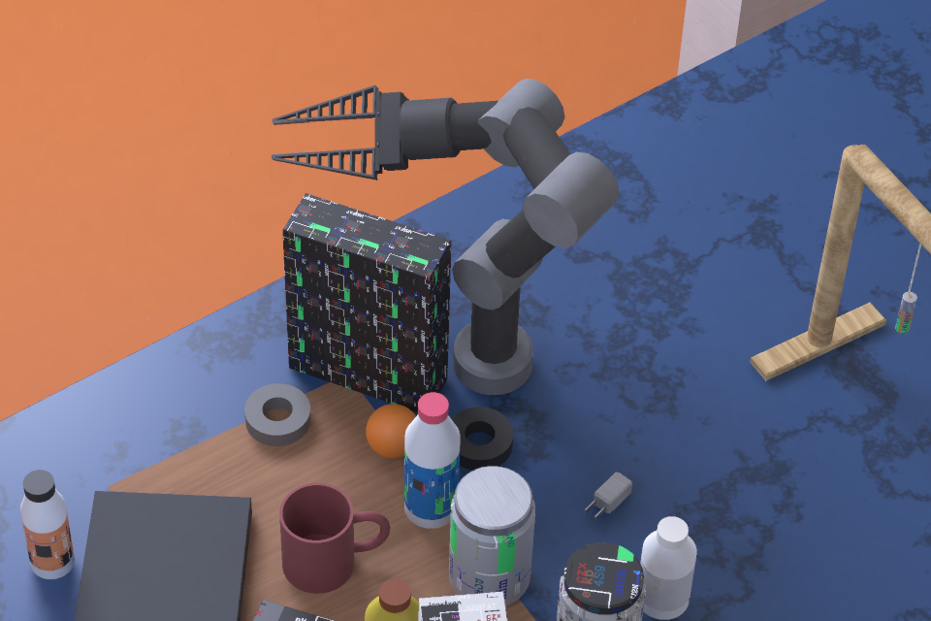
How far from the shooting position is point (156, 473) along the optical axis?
2.63m

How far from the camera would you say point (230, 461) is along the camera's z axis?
104.17 inches

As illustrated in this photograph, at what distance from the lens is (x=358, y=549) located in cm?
255.0

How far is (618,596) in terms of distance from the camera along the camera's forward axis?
93.20 inches

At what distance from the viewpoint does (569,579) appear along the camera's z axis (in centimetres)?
237.8

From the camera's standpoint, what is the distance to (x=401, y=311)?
8.460 ft

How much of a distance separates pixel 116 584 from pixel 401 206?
4.946 ft

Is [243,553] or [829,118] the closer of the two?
[243,553]

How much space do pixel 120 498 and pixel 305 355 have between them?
260 mm

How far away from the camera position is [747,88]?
3021 mm

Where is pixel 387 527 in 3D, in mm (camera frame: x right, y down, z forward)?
(-78, 216, 2528)

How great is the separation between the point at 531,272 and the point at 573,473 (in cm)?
21.6

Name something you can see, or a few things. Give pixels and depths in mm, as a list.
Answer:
- bottle (46, 526): 2477 mm

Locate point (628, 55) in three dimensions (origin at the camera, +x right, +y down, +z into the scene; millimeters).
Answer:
(268, -417, 4162)

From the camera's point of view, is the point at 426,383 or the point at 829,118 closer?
the point at 426,383

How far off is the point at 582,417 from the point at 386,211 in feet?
4.21

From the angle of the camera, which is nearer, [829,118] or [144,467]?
[144,467]

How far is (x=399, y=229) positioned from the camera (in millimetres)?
2562
